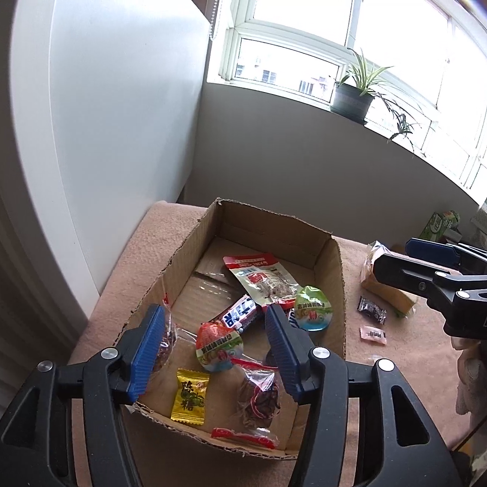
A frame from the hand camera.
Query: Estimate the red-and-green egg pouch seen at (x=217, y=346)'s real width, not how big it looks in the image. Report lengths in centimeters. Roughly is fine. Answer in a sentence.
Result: A grasp on the red-and-green egg pouch seen at (x=217, y=346) requires a jaw opening of about 4 cm.
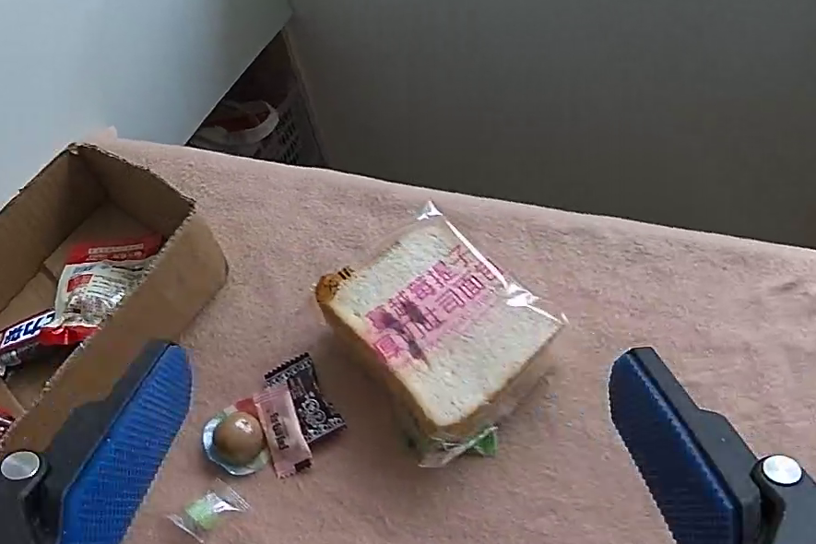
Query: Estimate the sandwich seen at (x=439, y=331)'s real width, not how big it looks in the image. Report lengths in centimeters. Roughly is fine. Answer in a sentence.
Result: A grasp on the sandwich seen at (x=439, y=331) requires a jaw opening of about 8 cm.
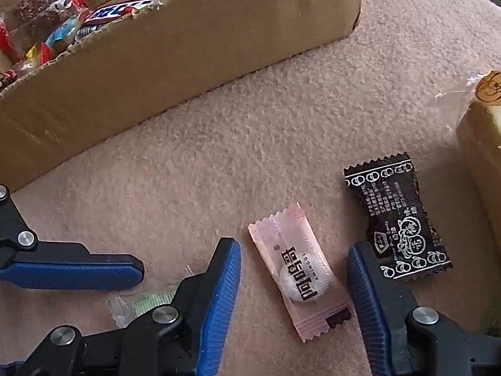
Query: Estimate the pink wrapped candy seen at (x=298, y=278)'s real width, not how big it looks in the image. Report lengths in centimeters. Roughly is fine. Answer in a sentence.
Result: A grasp on the pink wrapped candy seen at (x=298, y=278) requires a jaw opening of about 2 cm.
